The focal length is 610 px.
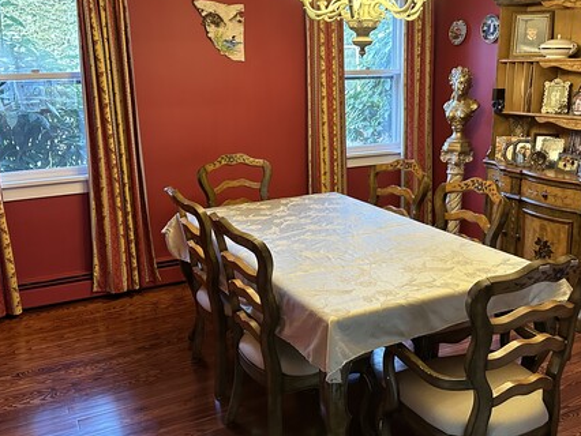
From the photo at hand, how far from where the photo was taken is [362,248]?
8.58 feet

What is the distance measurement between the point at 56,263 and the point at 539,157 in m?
3.26

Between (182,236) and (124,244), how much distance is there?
109 cm

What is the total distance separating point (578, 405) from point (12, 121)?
3650 millimetres

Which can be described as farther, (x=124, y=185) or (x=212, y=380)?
(x=124, y=185)

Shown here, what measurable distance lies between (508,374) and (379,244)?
30.5 inches

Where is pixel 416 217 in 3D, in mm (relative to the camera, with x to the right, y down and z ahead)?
(689, -4, 3299)

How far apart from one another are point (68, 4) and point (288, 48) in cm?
152

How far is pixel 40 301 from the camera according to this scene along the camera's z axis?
13.4ft

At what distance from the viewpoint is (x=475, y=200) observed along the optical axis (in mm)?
4919

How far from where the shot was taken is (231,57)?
4348 millimetres

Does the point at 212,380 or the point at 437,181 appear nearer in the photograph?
the point at 212,380

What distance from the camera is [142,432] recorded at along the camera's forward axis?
2680 millimetres

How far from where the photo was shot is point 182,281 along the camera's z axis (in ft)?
14.7

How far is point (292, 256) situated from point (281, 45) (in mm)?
2437

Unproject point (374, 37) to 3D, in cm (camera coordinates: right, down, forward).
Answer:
(69, -148, 495)

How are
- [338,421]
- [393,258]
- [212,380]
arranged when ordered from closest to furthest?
[338,421] → [393,258] → [212,380]

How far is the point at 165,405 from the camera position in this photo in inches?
114

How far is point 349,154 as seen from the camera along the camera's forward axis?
16.2ft

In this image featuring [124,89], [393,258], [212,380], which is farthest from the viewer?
[124,89]

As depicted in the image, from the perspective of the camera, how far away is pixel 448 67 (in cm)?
496

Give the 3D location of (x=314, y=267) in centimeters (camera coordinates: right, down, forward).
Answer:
(9, 19, 239)

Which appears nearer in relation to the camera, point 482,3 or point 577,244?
point 577,244
